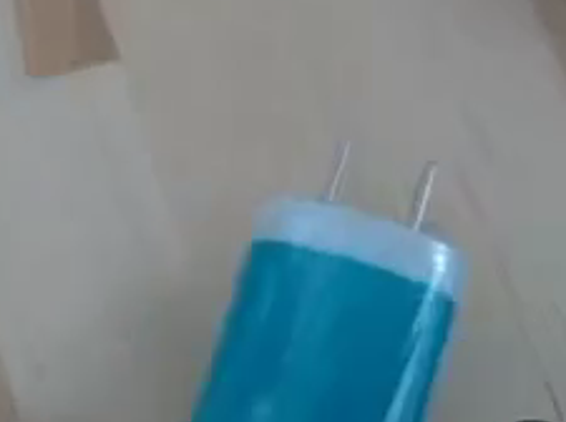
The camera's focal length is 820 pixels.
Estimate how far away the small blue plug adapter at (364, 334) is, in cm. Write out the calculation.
True size: about 2.7 cm
Endpoints: (233, 295), (443, 358)
Size in the image = sqrt((443 - 233)^2 + (358 - 295)^2) = 219 px
Distance from the camera = focal length * true size / size in the image = 820 * 2.7 / 219 = 10.1 cm
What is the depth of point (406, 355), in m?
0.10
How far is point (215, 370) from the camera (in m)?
0.10
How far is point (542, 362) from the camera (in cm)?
13.3
